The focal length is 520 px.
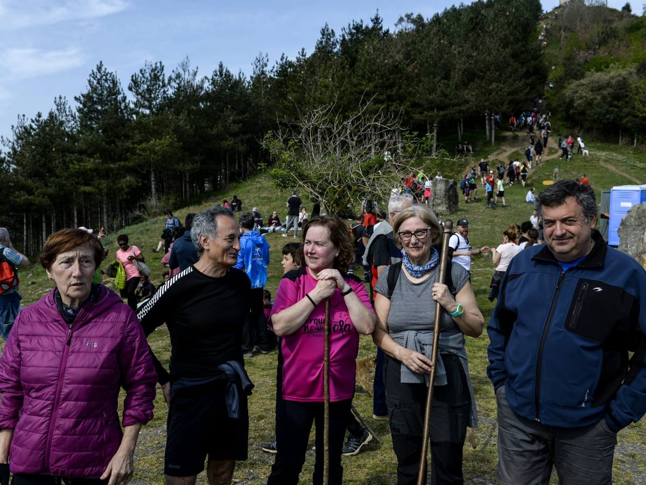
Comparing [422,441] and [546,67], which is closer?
[422,441]

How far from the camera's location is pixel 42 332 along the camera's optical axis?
2365 mm

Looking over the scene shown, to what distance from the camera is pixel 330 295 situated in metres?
2.89

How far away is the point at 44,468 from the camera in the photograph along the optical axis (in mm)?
2272

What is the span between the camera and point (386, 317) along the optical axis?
312 centimetres

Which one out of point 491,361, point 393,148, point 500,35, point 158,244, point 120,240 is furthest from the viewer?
point 500,35

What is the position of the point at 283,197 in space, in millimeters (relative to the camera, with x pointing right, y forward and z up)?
(-2656, 35563, 3054)

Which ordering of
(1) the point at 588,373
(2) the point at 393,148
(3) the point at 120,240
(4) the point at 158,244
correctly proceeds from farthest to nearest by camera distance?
(4) the point at 158,244, (2) the point at 393,148, (3) the point at 120,240, (1) the point at 588,373

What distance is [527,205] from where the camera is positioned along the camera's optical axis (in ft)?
89.6

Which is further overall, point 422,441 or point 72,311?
point 422,441

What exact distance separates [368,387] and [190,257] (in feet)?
9.25

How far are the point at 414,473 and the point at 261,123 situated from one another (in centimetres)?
5069

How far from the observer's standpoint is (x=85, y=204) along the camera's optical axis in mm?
48696

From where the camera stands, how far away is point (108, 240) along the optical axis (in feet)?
93.3

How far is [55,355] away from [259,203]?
32604 millimetres

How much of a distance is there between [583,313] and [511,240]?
700 centimetres

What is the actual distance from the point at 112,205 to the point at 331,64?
2579 centimetres

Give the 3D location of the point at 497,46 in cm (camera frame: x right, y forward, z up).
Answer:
(1669, 5027, 1870)

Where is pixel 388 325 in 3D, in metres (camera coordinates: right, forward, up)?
(0.39, 3.11, -0.49)

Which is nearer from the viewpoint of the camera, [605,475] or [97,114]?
[605,475]

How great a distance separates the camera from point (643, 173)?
36.1 m

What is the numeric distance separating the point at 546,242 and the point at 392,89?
43975mm

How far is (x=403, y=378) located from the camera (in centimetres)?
295
